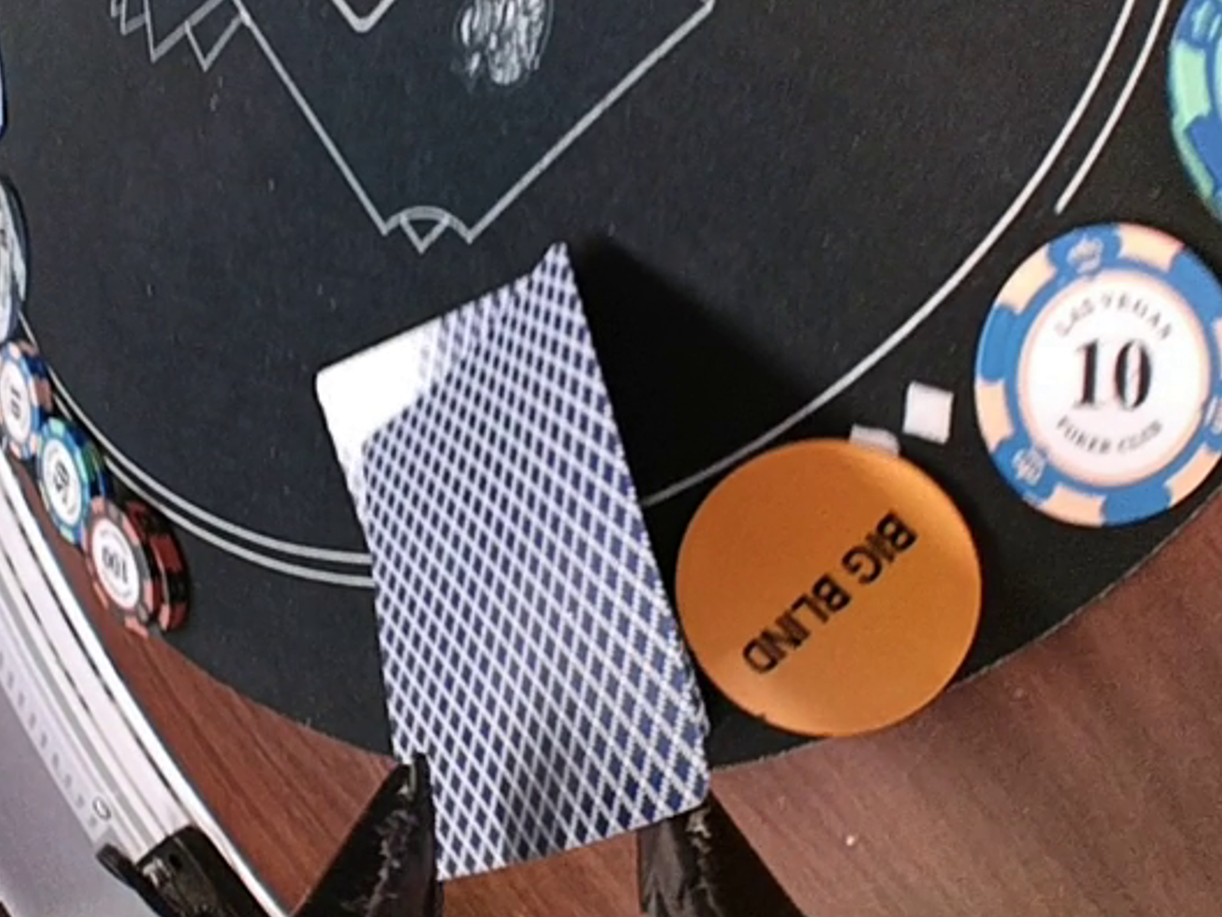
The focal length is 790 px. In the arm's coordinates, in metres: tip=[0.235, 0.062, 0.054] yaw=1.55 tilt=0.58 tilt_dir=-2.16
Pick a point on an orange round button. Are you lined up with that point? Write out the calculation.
Orange round button: pixel (829, 568)
Going straight down, the gripper lands at: (566, 773)
Error right in the image ≈ 0.029 m
Error up in the image ≈ 0.024 m
Image right, in the arm's axes = (cos(yaw), sin(yaw)) = (cos(1.55), sin(1.55)) = (0.021, 1.000)
Image up, in the arm's axes = (-sin(yaw), cos(yaw)) = (-1.000, 0.021)
Move = error right × image right + error up × image up = 0.029 × (0.021, 1.000) + 0.024 × (-1.000, 0.021) = (-0.023, 0.030) m
New position = tip + move = (0.235, 0.062) + (-0.023, 0.030) = (0.212, 0.092) m
Length of the move = √((-0.023)² + 0.030²) = 0.038 m
Lined up (within 0.02 m)? 0.038 ≥ 0.02, so no
